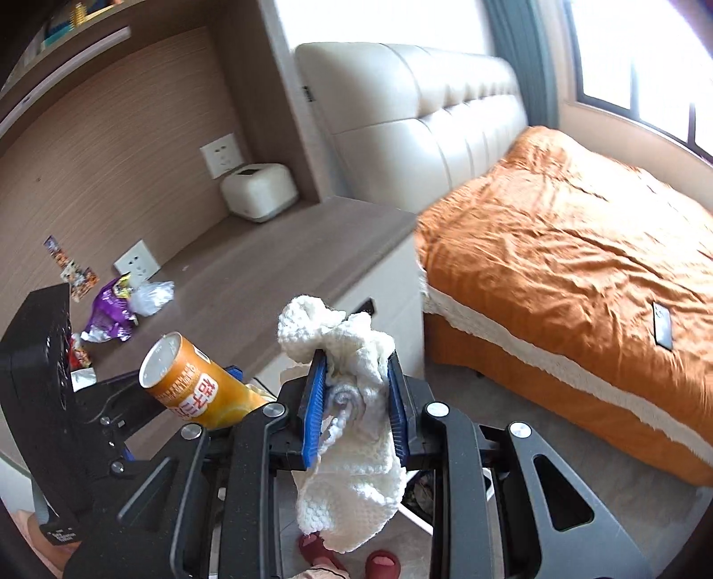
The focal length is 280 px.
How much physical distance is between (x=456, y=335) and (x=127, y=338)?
2.693 ft

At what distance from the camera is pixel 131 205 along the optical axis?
411 mm

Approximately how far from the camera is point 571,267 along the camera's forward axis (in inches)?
23.32

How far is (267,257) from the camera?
1.363 ft

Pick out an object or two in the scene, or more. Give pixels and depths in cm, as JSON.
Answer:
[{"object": "crumpled white paper towel", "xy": [352, 428], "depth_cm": 10.2}]

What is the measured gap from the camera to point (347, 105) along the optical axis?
56.0cm

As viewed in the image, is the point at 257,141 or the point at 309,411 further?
the point at 257,141

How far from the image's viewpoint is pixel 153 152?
401 millimetres

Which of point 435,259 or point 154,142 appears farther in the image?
point 435,259

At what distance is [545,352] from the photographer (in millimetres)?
556

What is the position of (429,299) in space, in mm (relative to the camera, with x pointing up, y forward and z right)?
(-20, 746, 205)

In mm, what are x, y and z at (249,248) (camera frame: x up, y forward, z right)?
(78, 453, -188)

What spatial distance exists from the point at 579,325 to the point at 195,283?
814 millimetres

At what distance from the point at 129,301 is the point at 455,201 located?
0.89 m

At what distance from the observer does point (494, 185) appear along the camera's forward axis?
0.95m

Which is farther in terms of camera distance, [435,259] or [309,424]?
[435,259]

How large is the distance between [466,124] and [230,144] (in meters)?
0.84

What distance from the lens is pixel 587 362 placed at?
0.47 meters
